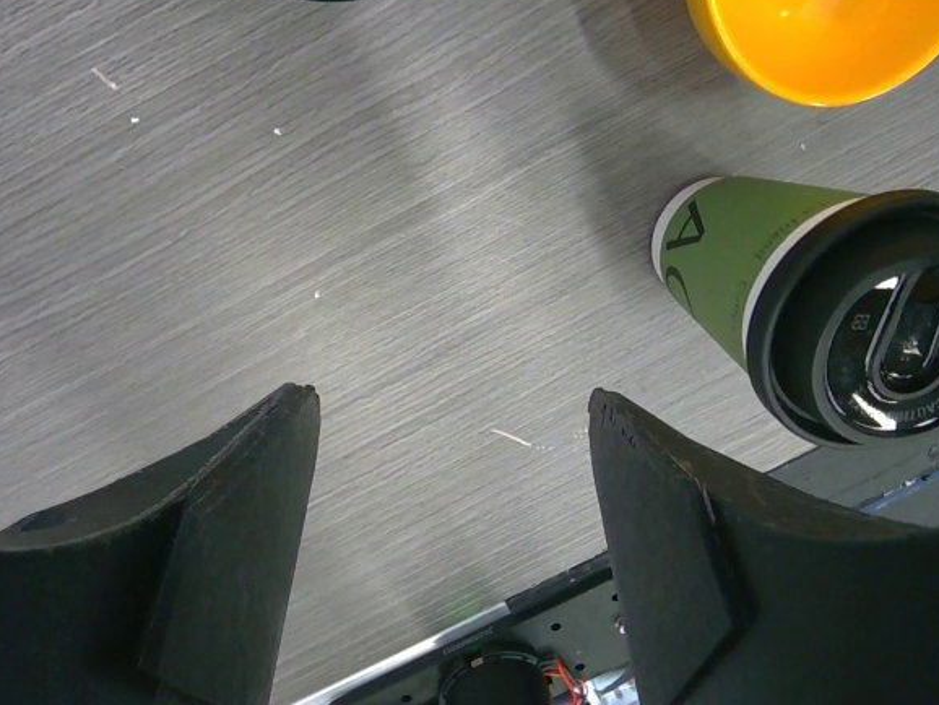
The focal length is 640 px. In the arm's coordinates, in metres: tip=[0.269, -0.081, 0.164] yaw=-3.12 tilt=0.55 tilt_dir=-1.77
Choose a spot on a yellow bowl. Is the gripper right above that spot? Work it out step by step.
Yellow bowl: at (827, 13)
Going straight down, the gripper lands at: (410, 249)
Offset right in the image ~ 0.167 m
Offset up in the image ~ 0.098 m
Image right, in the arm's axes = (cos(yaw), sin(yaw)) = (cos(-3.12), sin(-3.12)) = (-1.000, -0.022)
Image up, in the arm's axes = (-sin(yaw), cos(yaw)) = (0.022, -1.000)
Move = offset right * image right + offset up * image up = 0.167 * (-1.000, -0.022) + 0.098 * (0.022, -1.000) = (-0.165, -0.102) m
Goal = tip + move = (0.269, -0.081) + (-0.165, -0.102) = (0.104, -0.183) m
Distance to move = sqrt((-0.165)**2 + (-0.102)**2) = 0.194 m
Lined up (within 0.02 m)? 0.194 >= 0.02, so no
